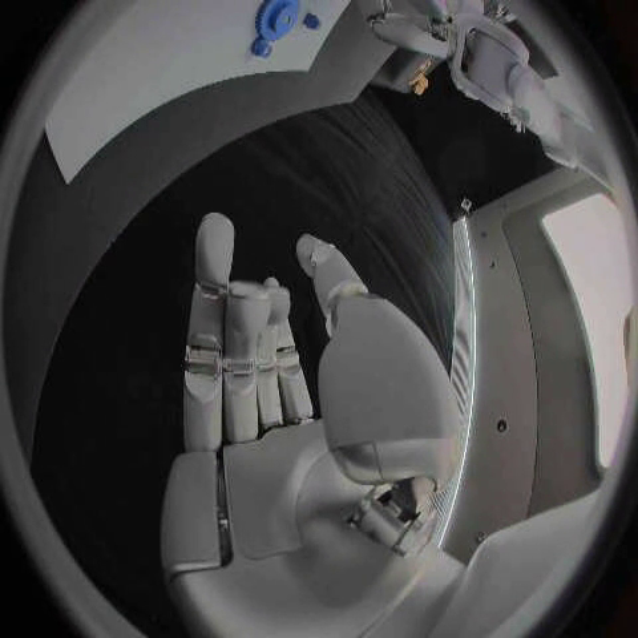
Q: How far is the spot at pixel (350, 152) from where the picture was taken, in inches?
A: about 39.7 inches
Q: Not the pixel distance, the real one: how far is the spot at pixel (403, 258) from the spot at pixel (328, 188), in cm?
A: about 58.8 centimetres
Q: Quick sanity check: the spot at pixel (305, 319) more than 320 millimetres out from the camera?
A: yep
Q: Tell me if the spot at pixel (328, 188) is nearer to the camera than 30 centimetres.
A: nope
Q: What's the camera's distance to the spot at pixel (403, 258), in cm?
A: about 104.9 centimetres
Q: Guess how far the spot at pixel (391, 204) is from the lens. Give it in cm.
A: about 112.3 centimetres
